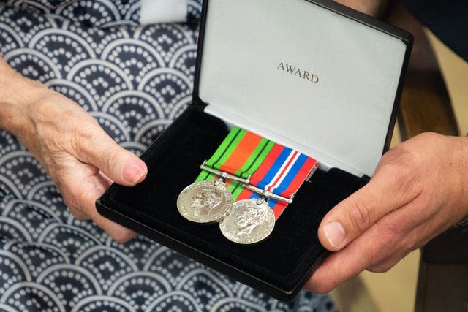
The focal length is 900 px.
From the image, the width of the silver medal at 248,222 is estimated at 3.5 centimetres.
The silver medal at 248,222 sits 58.5 centimetres from the camera.
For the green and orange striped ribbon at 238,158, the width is 3.1 centimetres.
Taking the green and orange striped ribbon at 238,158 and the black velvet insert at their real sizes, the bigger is the black velvet insert.
